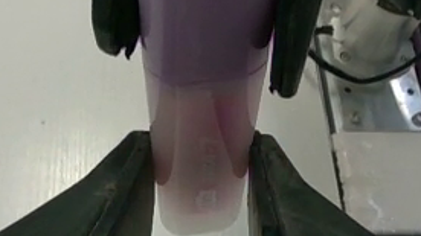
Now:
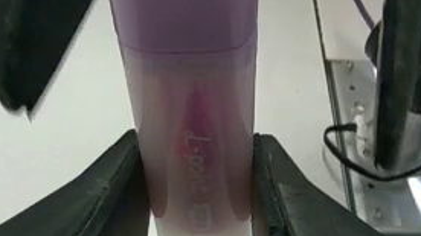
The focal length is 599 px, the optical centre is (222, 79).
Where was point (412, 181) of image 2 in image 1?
[389, 84]
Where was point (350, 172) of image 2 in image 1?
[325, 74]
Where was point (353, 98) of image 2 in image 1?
out of view
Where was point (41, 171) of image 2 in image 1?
out of view
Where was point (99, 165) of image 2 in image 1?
on the gripper
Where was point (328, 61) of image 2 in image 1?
out of view
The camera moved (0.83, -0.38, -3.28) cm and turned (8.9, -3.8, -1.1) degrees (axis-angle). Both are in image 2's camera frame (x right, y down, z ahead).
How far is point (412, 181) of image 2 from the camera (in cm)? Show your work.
In image 1: (389, 84)
Lens distortion: small
With the camera's turn undone = (389, 84) rotated by (-8.9, 3.8, 1.1) degrees = (434, 183)
Disparity in x = 434 - 412 = 22 px
Pixels from centre = 434 - 222 = 212 px
Depth = (focal length * move right - pixels from centre * move ahead) / disparity = (599 * 0.83 - 212 * (-3.28)) / 22 = (497.17 - (-695.36)) / 22 = 1192.53 / 22 = 54.2 cm
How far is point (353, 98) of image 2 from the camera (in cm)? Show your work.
In image 1: out of view, so can't triangulate
Depth ≈ 62.4 cm
